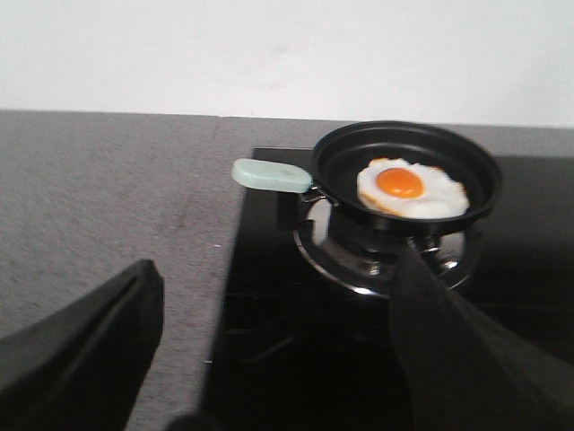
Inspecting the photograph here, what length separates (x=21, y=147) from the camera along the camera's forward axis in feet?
1.870

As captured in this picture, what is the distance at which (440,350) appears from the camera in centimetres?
9.3

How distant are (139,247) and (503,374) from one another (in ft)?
1.285

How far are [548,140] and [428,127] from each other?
0.287 metres

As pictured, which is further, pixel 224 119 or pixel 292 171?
pixel 224 119

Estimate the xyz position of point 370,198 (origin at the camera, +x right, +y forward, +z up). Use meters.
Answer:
(0.070, 0.373, -0.003)

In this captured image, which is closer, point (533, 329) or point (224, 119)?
point (533, 329)

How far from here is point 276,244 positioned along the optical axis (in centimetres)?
42.7

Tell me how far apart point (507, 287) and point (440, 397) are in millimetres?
341

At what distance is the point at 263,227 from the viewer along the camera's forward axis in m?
0.448

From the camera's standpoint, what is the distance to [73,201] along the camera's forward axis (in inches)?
18.86

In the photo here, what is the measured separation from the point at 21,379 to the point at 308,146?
21.43 inches

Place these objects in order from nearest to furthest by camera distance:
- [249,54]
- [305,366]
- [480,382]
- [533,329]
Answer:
[480,382] < [305,366] < [533,329] < [249,54]

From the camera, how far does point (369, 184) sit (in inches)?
15.29

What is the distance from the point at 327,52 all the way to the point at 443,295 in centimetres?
55.8

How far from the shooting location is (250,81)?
63.5 centimetres

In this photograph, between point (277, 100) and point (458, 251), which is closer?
point (458, 251)

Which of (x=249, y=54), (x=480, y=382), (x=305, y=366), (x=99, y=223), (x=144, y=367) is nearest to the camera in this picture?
(x=480, y=382)

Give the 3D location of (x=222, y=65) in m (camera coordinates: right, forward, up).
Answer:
(-0.092, 0.623, 0.183)

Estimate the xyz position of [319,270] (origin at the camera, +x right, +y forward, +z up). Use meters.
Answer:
(0.029, 0.393, -0.067)

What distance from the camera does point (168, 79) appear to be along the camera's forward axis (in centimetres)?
63.6

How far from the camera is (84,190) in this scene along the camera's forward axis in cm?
49.5

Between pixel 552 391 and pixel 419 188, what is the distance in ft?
1.061
